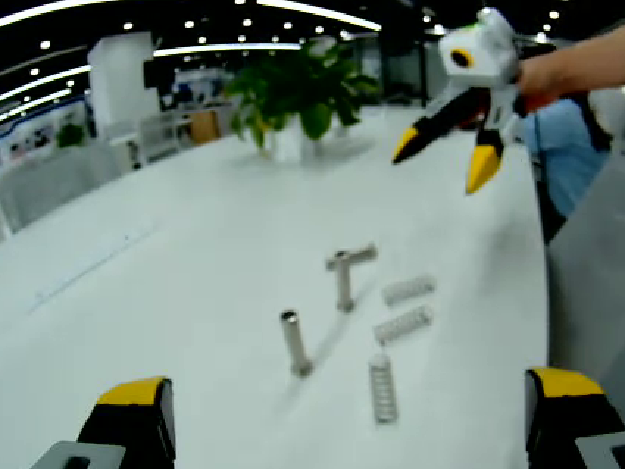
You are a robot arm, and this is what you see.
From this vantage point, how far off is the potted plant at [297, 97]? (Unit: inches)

26 in.

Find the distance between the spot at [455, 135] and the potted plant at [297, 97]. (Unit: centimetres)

59 cm.

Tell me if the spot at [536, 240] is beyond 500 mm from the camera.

No.

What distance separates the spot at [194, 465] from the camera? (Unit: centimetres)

15 cm.

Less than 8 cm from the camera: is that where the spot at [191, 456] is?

No.

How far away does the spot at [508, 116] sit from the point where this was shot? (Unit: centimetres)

24 cm.

